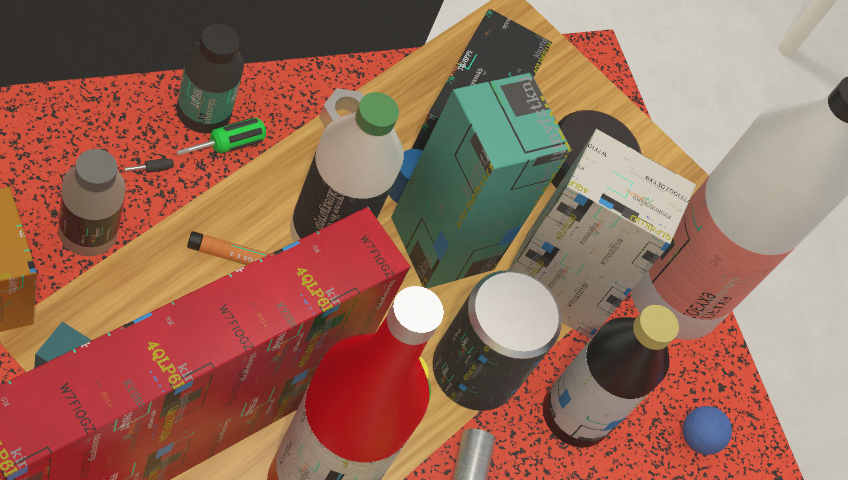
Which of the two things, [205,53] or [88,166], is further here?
[205,53]

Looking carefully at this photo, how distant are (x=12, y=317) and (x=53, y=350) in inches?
1.76

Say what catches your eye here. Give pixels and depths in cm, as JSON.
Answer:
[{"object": "ball", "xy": [707, 430], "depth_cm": 115.7}, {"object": "screwdriver", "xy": [233, 136], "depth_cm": 119.3}]

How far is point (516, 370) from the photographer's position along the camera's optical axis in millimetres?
1082

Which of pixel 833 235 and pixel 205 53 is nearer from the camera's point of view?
pixel 205 53

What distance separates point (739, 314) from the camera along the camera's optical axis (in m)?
2.061

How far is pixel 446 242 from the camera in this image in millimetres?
1132

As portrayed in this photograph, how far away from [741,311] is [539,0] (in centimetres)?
58.5

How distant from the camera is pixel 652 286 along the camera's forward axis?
3.969ft

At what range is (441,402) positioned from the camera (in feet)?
3.763

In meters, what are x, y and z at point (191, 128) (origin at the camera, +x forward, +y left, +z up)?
(1.208, 0.196, 0.094)

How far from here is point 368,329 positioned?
1.040 metres

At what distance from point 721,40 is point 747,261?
126.7 centimetres

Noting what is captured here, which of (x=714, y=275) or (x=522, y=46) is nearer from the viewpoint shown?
(x=714, y=275)

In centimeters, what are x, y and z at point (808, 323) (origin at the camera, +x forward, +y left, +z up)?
(208.6, -55.9, -12.2)

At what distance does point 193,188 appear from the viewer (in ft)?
3.882

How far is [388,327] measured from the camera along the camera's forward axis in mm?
842
